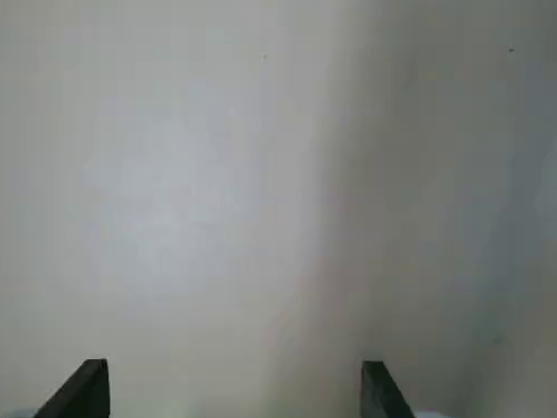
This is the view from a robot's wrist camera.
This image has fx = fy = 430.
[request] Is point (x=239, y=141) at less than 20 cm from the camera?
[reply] No.
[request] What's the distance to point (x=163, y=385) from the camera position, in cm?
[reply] Approximately 64 cm.
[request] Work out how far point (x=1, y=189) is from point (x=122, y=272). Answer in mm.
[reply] Approximately 197 mm.
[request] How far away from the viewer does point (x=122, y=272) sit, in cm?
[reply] Approximately 60 cm.
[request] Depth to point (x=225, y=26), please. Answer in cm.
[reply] Approximately 53 cm.
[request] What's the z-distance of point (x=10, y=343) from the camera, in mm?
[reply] Approximately 622 mm.
